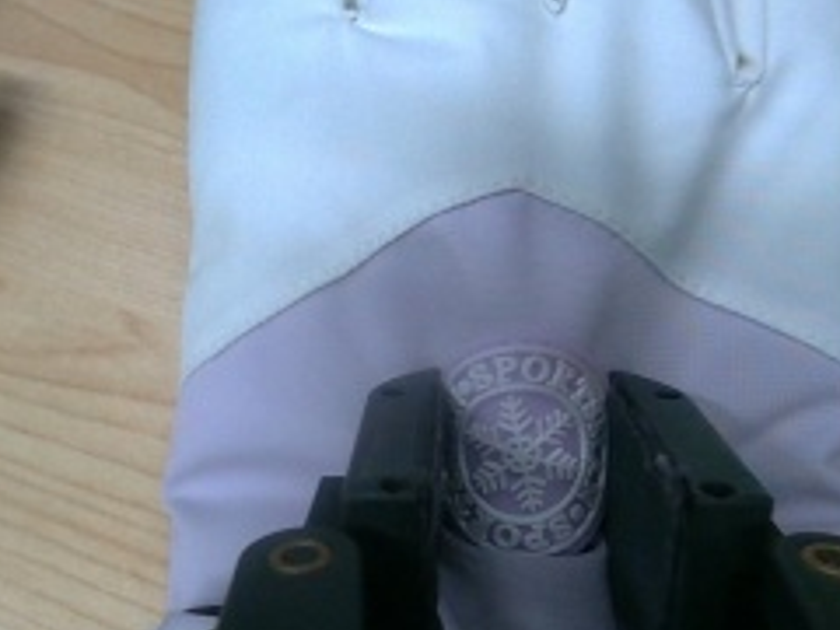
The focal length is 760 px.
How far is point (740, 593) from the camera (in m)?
0.072
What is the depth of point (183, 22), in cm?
16.7
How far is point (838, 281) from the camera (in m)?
0.099
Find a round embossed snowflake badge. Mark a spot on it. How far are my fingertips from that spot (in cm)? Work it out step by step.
Where the fingertips would meet: at (506, 449), depth ~ 11.2 cm
Round embossed snowflake badge: at (526, 393), depth ~ 9.5 cm
Forward = object depth - fingertip depth = 9.5 - 11.2 = -1.7 cm
Right of the fingertips ~ 0.1 cm
Down from the fingertips ~ -0.8 cm
Straight-line distance = sqrt(forward**2 + right**2 + down**2) = sqrt((-1.7)**2 + 0.1**2 + (-0.8)**2) = 1.9 cm
